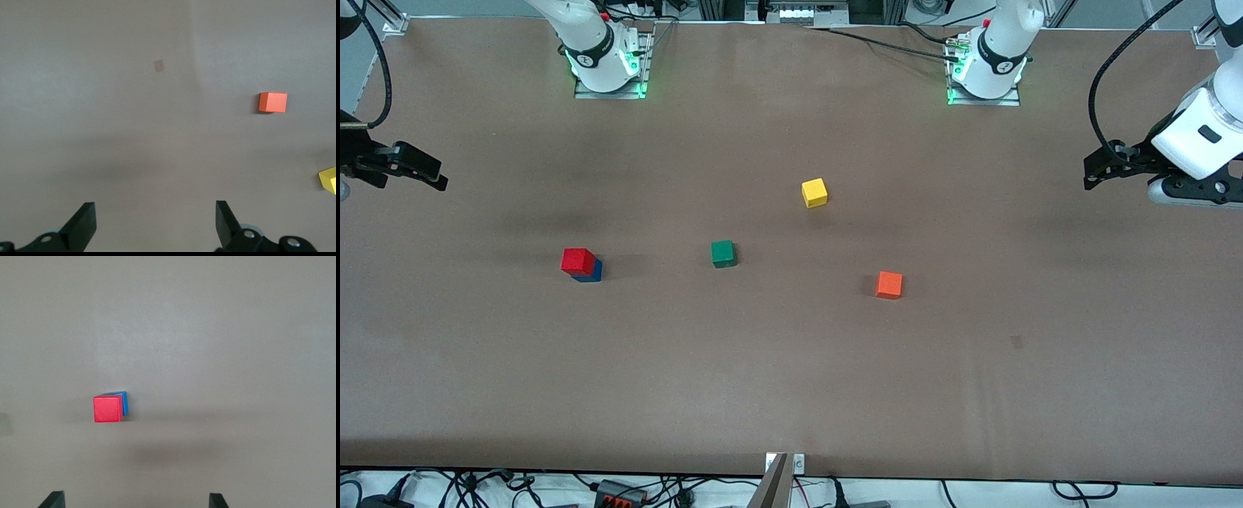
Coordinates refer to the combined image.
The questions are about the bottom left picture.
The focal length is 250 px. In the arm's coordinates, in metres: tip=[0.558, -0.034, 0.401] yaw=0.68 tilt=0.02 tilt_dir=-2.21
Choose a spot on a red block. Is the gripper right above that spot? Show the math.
Red block: pixel (106, 408)
Where the gripper would land: (152, 413)
Error right in the image ≈ -0.084 m
Error up in the image ≈ 0.024 m
Image right, in the arm's axes = (cos(yaw), sin(yaw)) = (cos(0.68), sin(0.68)) = (0.778, 0.629)
Image up, in the arm's axes = (-sin(yaw), cos(yaw)) = (-0.629, 0.778)
Move = error right · image right + error up · image up = -0.084 · (0.778, 0.629) + 0.024 · (-0.629, 0.778) = (-0.080, -0.034) m
Target = tip + move = (0.558, -0.034) + (-0.080, -0.034) = (0.478, -0.068) m
Length of the move = √((-0.080)² + (-0.034)²) = 0.087 m
Lined up (within 0.02 m)? 0.087 ≥ 0.02, so no
